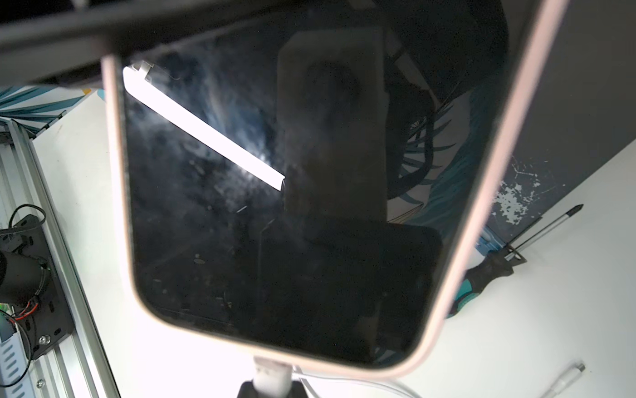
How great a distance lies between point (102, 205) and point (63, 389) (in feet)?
0.777

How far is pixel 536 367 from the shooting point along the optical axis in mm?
320

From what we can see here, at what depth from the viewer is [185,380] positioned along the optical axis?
0.331 meters

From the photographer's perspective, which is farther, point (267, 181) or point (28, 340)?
point (28, 340)

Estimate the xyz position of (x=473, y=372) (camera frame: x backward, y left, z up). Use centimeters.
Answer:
(-32.0, -15.1, -16.1)

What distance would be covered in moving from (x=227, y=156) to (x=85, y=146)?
54.3cm

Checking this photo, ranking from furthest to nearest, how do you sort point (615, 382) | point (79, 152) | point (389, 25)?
1. point (79, 152)
2. point (615, 382)
3. point (389, 25)

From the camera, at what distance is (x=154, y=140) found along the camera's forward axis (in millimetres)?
62

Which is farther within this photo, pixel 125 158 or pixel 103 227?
pixel 103 227

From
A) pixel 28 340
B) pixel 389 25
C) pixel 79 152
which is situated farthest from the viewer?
pixel 79 152

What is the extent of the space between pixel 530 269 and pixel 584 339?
7.1 cm

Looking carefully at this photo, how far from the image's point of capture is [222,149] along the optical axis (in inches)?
2.49

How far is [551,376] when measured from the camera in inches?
12.46

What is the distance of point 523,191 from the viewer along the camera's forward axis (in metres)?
0.335

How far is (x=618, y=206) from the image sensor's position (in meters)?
0.370

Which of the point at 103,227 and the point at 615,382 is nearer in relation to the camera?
the point at 615,382

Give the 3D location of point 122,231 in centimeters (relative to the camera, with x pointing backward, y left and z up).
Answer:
(-6.6, 4.6, -0.7)

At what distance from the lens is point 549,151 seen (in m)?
0.348

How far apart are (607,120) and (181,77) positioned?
1.401ft

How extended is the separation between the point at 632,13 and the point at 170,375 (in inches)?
24.87

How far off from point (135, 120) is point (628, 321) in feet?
1.451

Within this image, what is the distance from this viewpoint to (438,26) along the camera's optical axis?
5.9 centimetres

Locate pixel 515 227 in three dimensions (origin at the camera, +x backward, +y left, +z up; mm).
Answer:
(-323, -184, -27)
